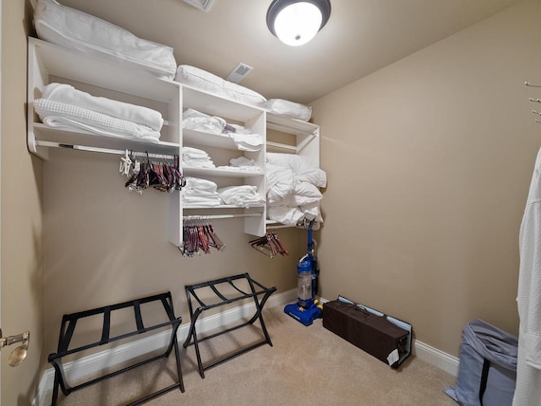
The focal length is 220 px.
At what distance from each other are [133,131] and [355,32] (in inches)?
66.6

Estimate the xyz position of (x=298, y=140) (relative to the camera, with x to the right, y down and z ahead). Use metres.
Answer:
(0.34, -0.79, 2.78)

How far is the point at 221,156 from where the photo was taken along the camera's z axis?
2174mm

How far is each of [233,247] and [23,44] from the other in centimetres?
198

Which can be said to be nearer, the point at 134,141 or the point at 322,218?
the point at 134,141

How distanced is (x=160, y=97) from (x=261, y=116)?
88 cm

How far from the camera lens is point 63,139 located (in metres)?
1.38

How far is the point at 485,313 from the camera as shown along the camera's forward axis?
1.58 meters

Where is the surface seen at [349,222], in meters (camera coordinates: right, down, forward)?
(0.81, 0.20, 2.36)

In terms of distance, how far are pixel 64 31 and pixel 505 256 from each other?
297 cm

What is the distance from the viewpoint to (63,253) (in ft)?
4.64

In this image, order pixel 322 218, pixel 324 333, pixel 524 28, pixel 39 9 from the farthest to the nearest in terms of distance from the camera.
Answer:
pixel 322 218
pixel 324 333
pixel 524 28
pixel 39 9

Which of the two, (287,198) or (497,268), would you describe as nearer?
(497,268)

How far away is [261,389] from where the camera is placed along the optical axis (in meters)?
1.48

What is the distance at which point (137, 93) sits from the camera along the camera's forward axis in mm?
1643

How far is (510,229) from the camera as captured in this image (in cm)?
150

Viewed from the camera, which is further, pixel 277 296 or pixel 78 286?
pixel 277 296

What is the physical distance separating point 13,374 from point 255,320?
1.66 metres

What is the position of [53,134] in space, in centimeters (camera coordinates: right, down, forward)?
(-142, -45, 133)

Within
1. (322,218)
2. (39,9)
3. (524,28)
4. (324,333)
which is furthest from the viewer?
(322,218)

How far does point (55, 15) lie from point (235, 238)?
198 cm

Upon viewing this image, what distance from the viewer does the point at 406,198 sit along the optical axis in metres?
1.94

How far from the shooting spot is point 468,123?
5.40 ft
